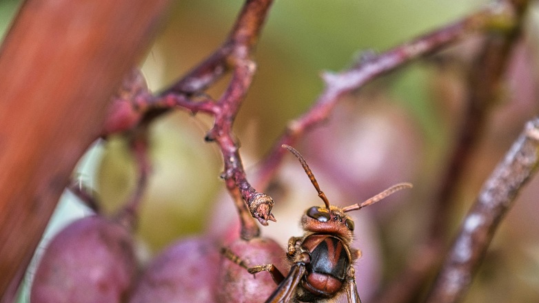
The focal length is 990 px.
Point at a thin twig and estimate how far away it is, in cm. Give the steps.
Position in the image: (380, 69)
Edges: (258, 172), (504, 3)
Apparent span = sqrt((504 - 258)**2 + (172 - 3)**2) = 298 px
Actual span ~ 4.1 cm
Distance = focal length * actual span / apparent span = 990 * 4.1 / 298 = 13.6 cm
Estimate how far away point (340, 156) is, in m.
0.17
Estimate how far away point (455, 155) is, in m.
0.16
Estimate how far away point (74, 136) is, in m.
0.10
